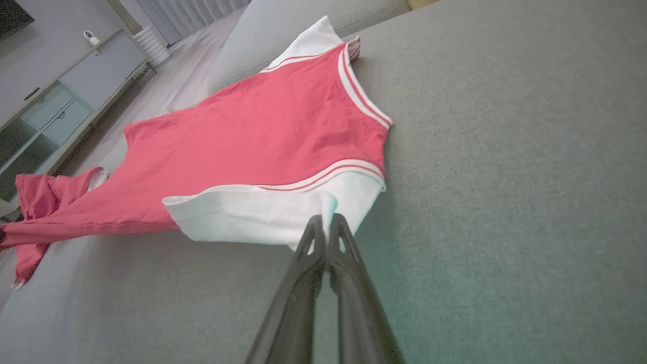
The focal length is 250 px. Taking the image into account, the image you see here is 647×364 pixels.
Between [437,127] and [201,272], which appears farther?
[201,272]

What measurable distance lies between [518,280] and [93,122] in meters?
2.89

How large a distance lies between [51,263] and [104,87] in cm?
257.9

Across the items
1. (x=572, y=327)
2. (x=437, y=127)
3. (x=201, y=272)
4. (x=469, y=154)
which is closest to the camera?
(x=572, y=327)

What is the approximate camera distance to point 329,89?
26.6cm

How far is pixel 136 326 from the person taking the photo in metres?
0.24

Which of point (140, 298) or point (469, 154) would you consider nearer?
point (469, 154)

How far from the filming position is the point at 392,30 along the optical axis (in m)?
0.34

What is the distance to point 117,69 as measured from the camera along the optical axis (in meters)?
2.27

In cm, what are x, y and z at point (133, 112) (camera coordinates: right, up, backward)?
(-164.8, 77.6, -211.2)

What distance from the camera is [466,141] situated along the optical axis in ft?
0.63

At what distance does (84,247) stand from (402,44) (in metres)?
0.51

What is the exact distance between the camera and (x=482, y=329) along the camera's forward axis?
0.14 m

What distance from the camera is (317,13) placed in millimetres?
587

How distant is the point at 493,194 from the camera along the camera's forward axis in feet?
0.55

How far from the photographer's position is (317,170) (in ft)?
0.64

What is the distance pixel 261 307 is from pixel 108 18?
12.922 feet

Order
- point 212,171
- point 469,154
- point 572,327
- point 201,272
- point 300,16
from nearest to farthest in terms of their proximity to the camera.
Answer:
point 572,327 → point 469,154 → point 201,272 → point 212,171 → point 300,16

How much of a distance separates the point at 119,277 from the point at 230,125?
221 mm

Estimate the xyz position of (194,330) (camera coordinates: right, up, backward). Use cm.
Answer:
(-11.2, -11.1, -21.2)

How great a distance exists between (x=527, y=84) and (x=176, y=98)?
220.5 cm

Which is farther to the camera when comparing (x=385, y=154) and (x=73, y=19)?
(x=73, y=19)

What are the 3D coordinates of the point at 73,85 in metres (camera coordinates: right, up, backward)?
(-1.991, 0.928, -1.874)
